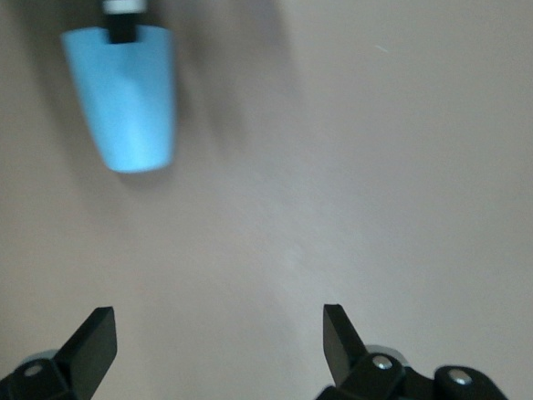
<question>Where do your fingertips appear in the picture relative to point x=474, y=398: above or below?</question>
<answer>above</answer>
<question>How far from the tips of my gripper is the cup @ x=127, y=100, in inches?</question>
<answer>6.7</answer>
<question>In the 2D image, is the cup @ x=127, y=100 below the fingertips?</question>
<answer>no</answer>
